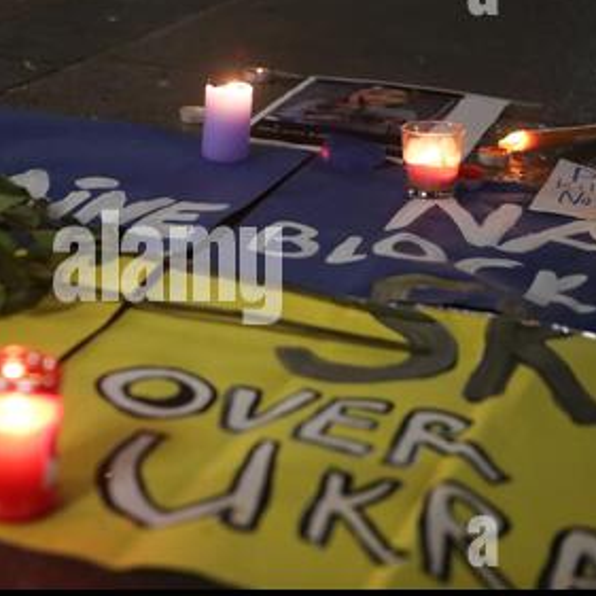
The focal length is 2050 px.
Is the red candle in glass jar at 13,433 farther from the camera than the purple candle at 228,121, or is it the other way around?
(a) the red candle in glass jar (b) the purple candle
b

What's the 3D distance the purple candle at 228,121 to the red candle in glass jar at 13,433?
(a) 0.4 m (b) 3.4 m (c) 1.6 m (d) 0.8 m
d

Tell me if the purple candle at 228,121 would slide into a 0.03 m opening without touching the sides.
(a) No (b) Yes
a

